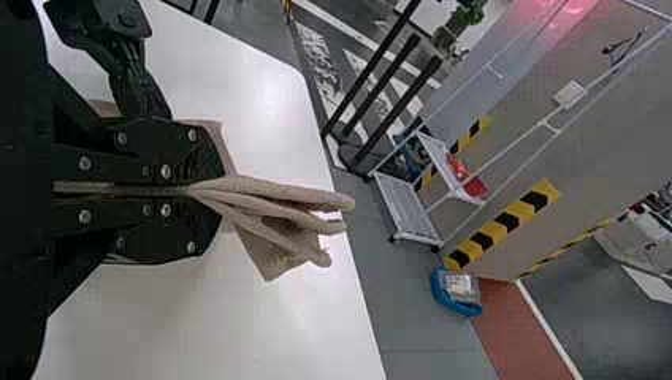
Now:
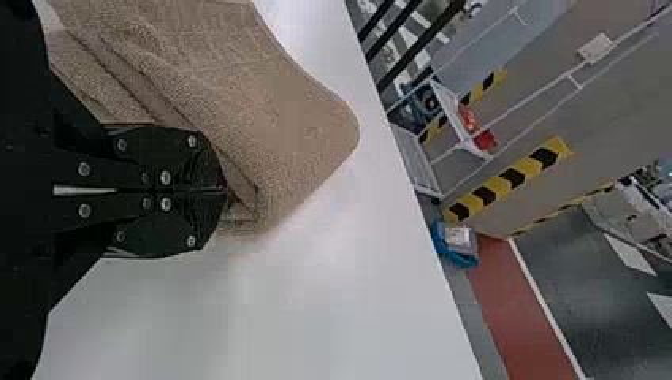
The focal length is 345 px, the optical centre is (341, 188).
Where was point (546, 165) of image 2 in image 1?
[537, 207]
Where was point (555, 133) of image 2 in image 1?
[543, 176]
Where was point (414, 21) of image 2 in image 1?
[404, 71]
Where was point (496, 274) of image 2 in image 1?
[505, 320]
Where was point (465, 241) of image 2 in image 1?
[466, 289]
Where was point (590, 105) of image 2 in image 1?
[571, 147]
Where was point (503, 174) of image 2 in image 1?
[497, 219]
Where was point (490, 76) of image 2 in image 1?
[476, 124]
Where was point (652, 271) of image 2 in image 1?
out of view
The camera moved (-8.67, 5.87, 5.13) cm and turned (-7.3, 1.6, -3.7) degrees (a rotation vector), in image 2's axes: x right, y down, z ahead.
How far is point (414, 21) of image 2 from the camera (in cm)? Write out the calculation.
Match in image 1: (404, 71)
Lens distortion: small
Without the rotation = (404, 71) rotated by (7.3, -1.6, 3.7) degrees = (406, 25)
Shift in x = 406 - 414 = -8 px, too small to triangulate
Estimated depth: about 535.7 cm
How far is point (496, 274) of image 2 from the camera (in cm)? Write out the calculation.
Match in image 1: (505, 320)
Lens distortion: small
Without the rotation = (505, 320) rotated by (7.3, -1.6, 3.7) degrees = (480, 280)
Shift in x = 480 - 496 = -16 px
Pixels from centre = 480 - 341 = 139 px
Depth = (focal length * move right - pixels from centre * move ahead) / shift = (345 * (-8.67) - 139 * 5.13) / (-16) = (-2991.15 - 713.07) / (-16) = -3704.22 / (-16) = 231.5 cm
